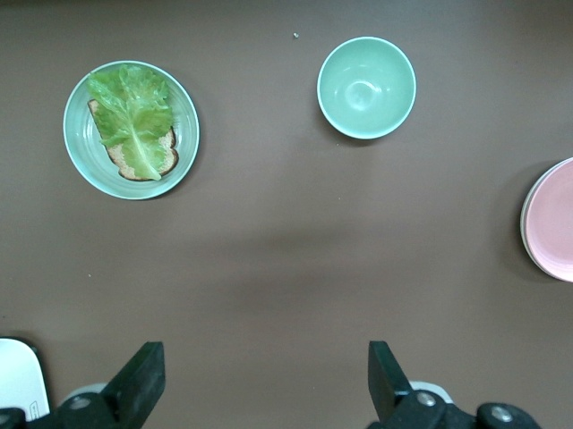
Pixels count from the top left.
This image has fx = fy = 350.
[request] Are the gripper fingertips closer than 93 cm to the pale green bowl near (367,78)?
[reply] yes
